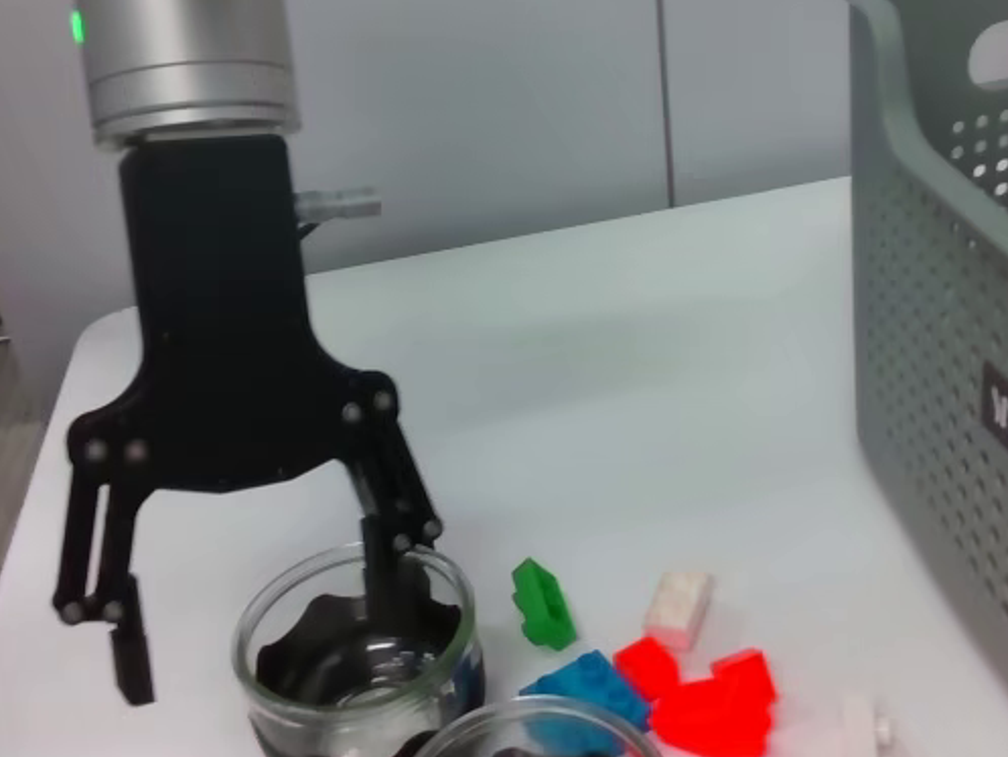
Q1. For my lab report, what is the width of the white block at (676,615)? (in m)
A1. 0.017 m

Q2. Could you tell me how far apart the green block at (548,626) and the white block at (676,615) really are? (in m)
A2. 0.044 m

